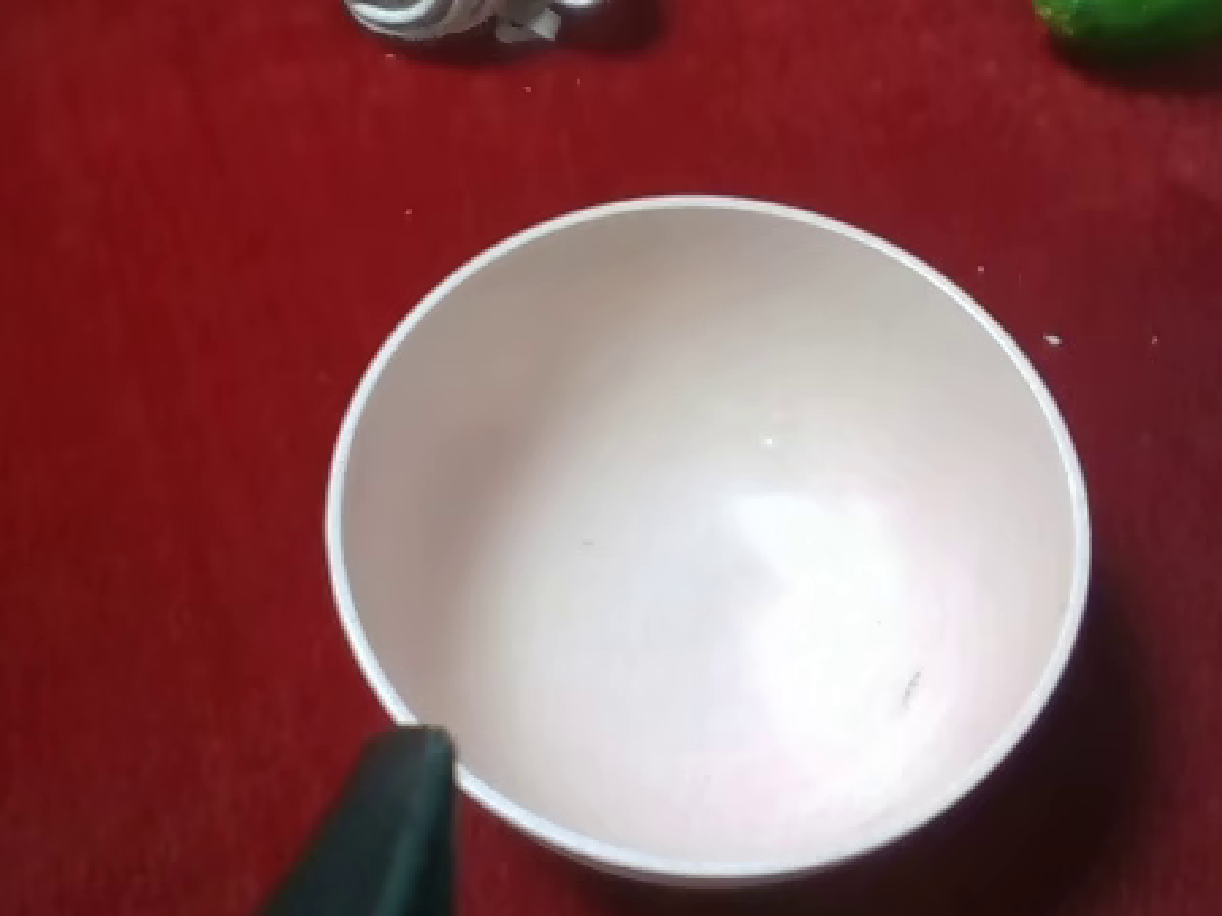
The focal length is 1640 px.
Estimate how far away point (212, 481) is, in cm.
39.3
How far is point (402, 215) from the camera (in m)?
0.43
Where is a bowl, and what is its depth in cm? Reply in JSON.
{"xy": [708, 532], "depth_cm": 37.1}
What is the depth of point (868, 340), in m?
0.36
